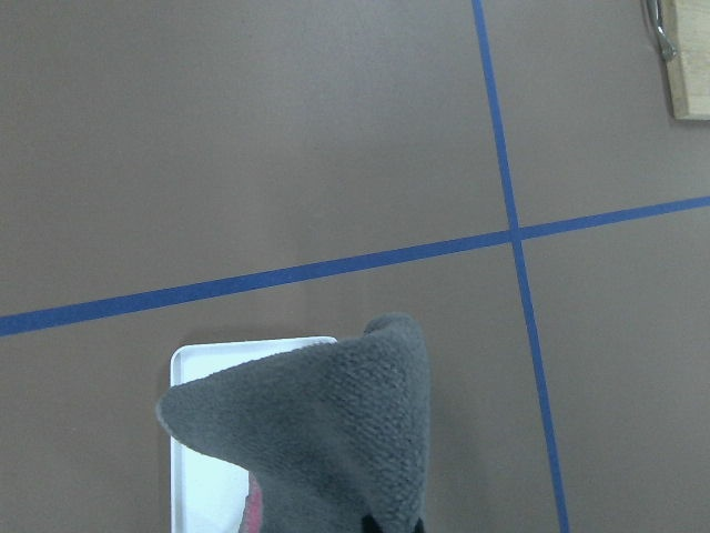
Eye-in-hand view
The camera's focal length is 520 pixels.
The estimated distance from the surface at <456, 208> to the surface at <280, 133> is 0.147 m.
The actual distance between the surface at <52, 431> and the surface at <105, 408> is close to 0.027 m.
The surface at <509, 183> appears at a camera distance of 0.424 m.
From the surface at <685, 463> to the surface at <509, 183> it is 0.335 m.
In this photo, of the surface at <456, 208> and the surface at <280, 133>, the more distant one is the surface at <456, 208>.
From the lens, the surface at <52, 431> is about 0.271 m away.
